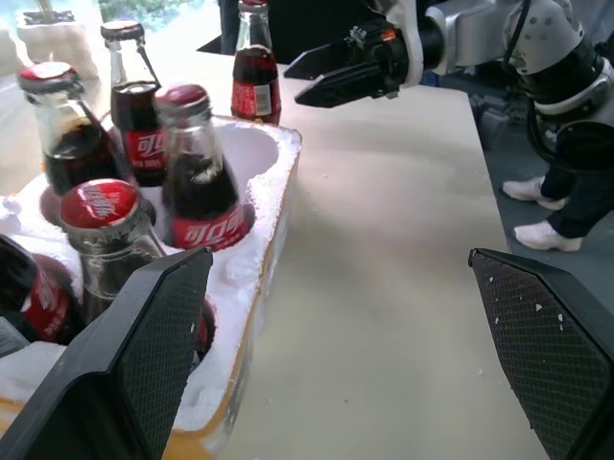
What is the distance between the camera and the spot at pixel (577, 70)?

32.6 cm

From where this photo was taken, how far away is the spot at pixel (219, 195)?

22.1 cm

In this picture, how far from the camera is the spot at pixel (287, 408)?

25.2 cm

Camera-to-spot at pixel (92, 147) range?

22.0 cm

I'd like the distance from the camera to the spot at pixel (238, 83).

38.6 cm

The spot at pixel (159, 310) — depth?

7.0 cm

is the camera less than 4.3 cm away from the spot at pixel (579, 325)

No

